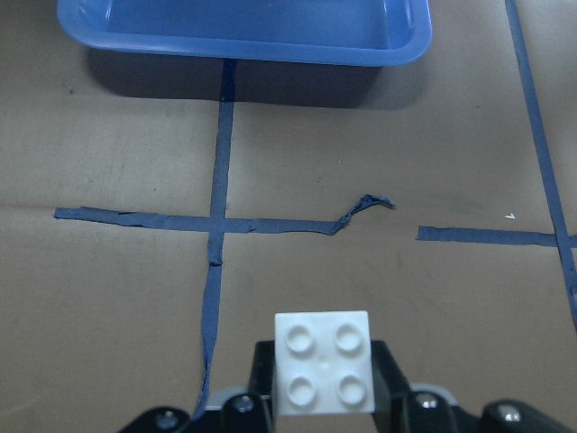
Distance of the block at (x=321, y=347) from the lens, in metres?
Approx. 0.139 metres.
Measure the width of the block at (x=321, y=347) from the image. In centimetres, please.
Approx. 3.1 centimetres.
